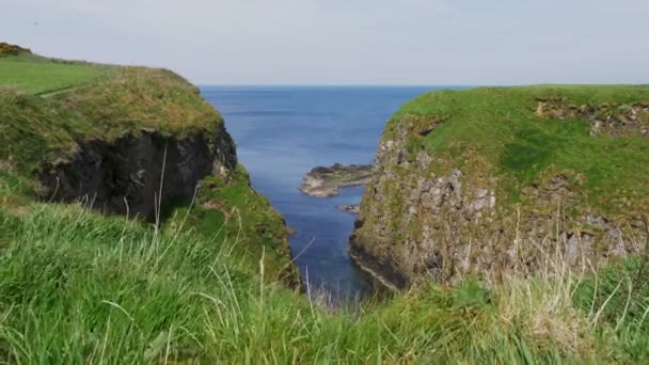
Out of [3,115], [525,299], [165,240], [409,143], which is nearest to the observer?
[525,299]

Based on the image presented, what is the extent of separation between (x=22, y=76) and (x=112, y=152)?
1288 centimetres

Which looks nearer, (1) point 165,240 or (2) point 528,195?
(1) point 165,240

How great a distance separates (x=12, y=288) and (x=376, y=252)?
7167cm

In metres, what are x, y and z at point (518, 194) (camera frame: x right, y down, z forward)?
(22.09, 1.40, 58.69)

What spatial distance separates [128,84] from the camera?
52438mm

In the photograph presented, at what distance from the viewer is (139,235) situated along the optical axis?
38.6 ft

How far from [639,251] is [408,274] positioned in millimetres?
62219

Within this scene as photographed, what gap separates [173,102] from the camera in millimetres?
55500

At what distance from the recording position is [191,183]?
53.8m

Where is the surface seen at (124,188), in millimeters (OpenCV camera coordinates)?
(-16403, 481, 42188)

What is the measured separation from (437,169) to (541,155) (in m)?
13.0

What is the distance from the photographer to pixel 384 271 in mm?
75500

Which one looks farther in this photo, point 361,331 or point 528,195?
point 528,195

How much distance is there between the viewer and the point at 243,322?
536cm

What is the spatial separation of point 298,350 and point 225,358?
0.70 m

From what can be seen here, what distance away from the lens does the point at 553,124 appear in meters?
68.3

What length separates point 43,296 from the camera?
575 cm

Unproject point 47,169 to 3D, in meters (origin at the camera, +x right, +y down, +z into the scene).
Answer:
(-15.38, -0.74, 28.58)

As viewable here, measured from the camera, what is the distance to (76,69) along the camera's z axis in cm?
5716

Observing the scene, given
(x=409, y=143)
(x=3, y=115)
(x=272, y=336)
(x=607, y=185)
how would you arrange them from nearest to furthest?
(x=272, y=336) → (x=3, y=115) → (x=607, y=185) → (x=409, y=143)

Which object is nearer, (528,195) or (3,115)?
(3,115)

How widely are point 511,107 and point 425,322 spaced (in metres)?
73.1
